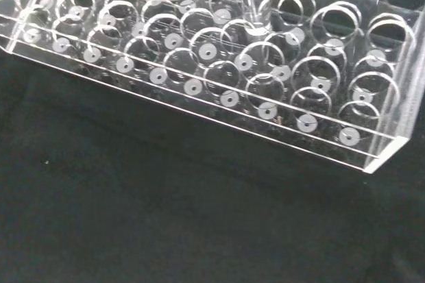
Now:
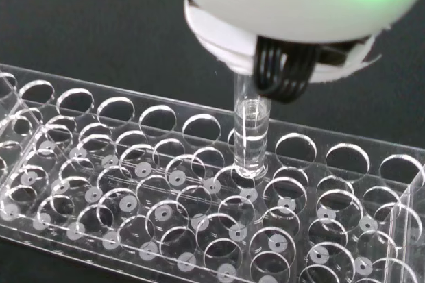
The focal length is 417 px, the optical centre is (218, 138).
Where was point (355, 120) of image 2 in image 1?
out of view
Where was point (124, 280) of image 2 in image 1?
[137, 100]
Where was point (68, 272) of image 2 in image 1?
[88, 90]
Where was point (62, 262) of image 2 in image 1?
[83, 81]
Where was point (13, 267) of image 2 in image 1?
[40, 84]
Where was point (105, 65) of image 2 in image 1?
out of view
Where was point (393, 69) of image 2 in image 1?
out of view
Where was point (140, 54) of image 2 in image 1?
out of view
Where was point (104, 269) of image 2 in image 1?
[120, 90]
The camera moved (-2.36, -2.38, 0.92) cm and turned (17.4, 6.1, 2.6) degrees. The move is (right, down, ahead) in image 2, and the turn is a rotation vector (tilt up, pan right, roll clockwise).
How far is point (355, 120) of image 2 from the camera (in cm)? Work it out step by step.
Same point in image 1: out of view, so can't triangulate
Depth by eye ≈ 28.8 cm
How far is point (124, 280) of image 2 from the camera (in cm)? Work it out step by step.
Same point in image 1: (137, 100)
Lens distortion: small
With the camera's turn undone = (137, 100) rotated by (-17.4, -6.1, -2.6) degrees = (89, 234)
Shift in y = 234 - 280 = -46 px
Pixels from centre = 234 - 138 = 96 px
Depth = (focal length × move down - pixels from centre × move ahead) / shift = (417 × (-2.38) - 96 × 0.92) / (-46) = (-992.46 - 88.32) / (-46) = -1080.78 / (-46) = 23.5 cm
